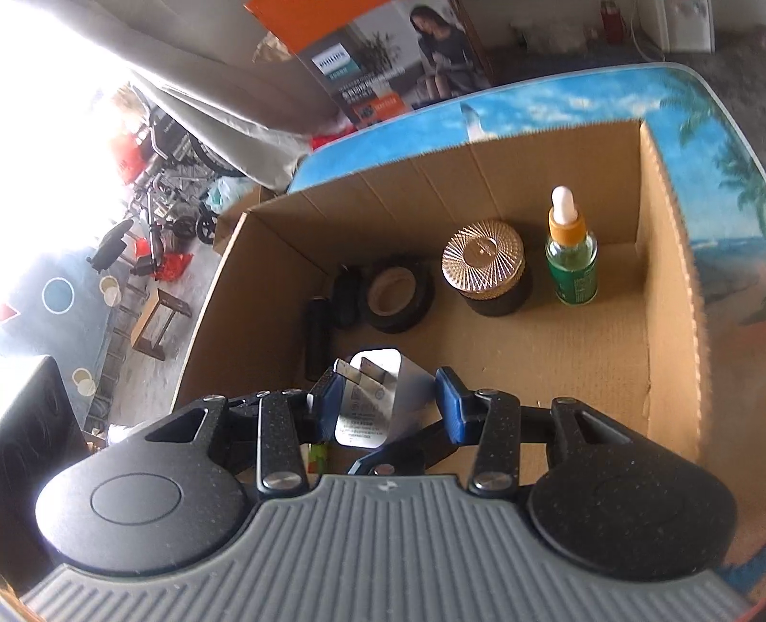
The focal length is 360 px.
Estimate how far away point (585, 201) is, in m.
0.200
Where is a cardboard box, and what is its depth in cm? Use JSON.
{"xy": [628, 353], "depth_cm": 19.7}
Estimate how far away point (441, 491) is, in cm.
5.4
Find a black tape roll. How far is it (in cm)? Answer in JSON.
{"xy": [397, 294], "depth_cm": 30.8}
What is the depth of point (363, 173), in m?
0.236
